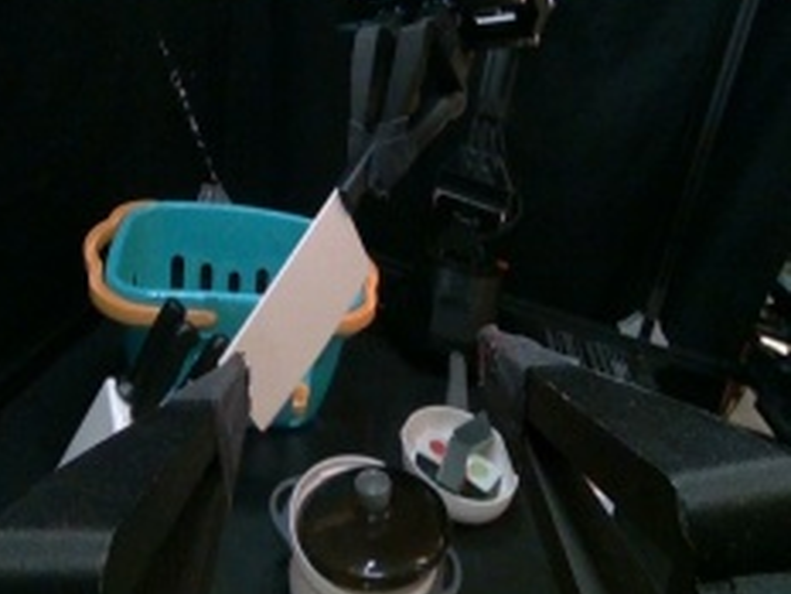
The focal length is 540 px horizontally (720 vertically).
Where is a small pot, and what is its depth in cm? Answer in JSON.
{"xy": [369, 554], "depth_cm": 31.7}
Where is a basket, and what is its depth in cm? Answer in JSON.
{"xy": [216, 261], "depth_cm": 52.9}
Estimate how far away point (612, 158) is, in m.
0.68
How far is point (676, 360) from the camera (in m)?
0.66
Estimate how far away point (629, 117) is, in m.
0.66
